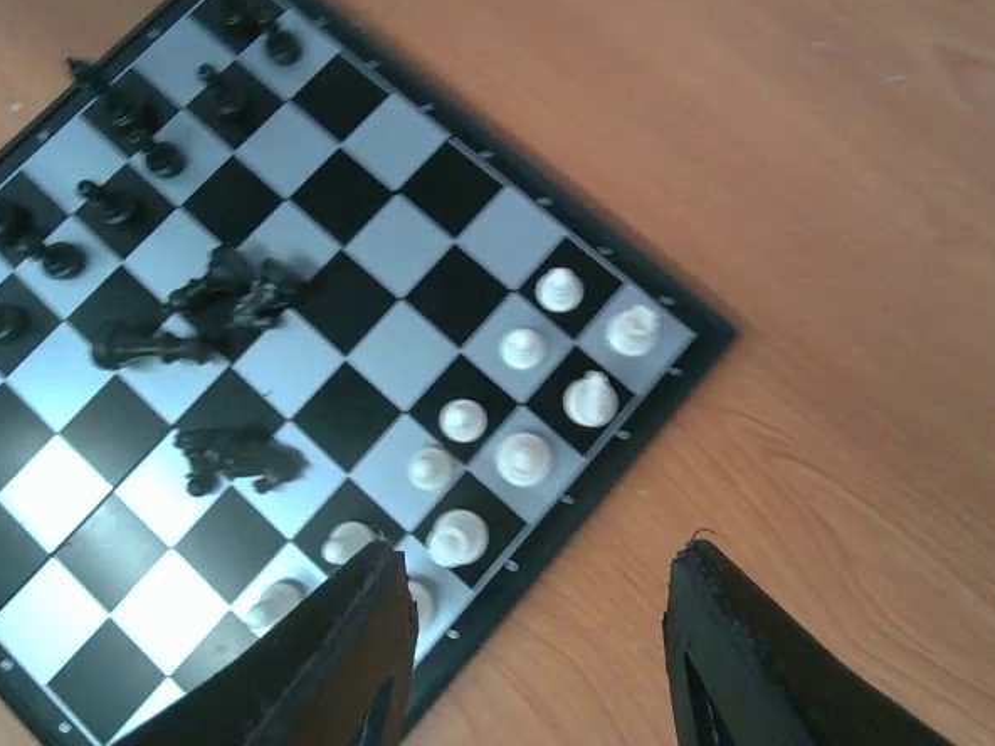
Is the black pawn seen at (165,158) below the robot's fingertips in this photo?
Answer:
No.
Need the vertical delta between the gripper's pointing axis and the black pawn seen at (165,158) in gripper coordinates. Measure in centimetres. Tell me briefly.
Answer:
A correction of 2.4 centimeters up.
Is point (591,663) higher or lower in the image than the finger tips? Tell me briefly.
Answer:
Point (591,663) is lower in the image.
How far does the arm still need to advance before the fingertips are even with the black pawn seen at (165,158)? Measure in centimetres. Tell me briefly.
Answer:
19.5 centimeters ahead.
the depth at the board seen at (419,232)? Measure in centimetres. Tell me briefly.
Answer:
Roughly 26.5 centimeters.
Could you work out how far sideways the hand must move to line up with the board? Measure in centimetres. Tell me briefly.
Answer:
Something like 4.9 centimeters to the left.
